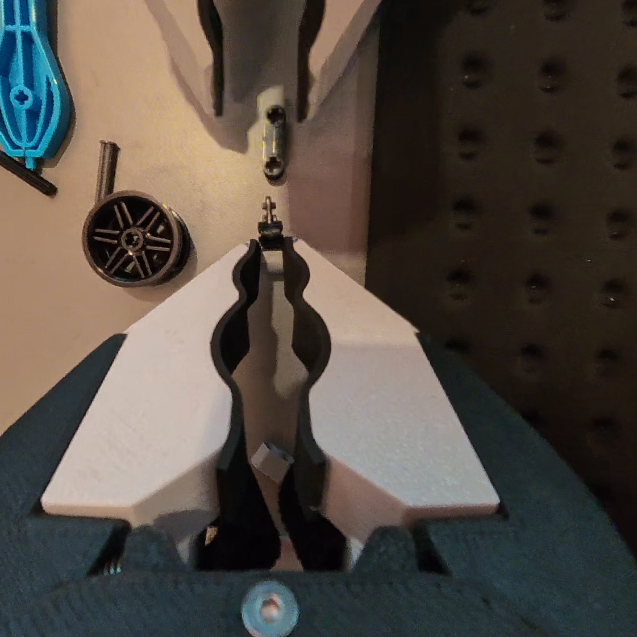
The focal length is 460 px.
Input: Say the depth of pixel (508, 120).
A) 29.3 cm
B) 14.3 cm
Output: B
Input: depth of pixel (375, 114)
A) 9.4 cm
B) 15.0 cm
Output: B
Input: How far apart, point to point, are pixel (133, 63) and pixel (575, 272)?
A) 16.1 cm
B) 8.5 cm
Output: A
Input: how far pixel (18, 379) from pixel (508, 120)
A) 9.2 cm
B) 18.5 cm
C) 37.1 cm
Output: B
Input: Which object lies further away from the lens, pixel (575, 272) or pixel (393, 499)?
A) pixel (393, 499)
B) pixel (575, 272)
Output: B
